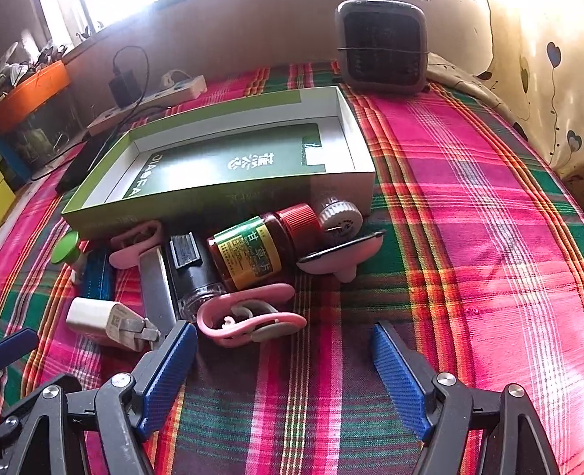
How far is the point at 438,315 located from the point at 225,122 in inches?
10.33

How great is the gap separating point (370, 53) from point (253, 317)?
0.33m

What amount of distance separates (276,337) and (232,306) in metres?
0.03

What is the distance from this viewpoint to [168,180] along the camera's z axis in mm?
227

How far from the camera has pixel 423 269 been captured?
138 millimetres

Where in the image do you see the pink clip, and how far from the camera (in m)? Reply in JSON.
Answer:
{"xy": [250, 319], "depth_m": 0.115}

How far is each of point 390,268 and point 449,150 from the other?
0.15 m

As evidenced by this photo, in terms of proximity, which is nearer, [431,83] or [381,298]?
[381,298]

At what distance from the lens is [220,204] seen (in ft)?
0.54

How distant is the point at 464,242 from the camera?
0.15 metres

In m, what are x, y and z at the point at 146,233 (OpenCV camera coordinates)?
(-0.100, -0.004, 0.169)

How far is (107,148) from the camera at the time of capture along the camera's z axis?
333 millimetres

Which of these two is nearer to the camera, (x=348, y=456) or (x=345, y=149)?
(x=348, y=456)

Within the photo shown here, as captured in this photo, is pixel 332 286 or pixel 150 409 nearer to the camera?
pixel 150 409

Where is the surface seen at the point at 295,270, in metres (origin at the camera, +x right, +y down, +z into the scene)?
(0.002, 0.018, 0.150)

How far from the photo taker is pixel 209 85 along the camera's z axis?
17.31 inches

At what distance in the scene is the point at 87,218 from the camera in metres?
0.17

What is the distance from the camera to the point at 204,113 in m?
0.26
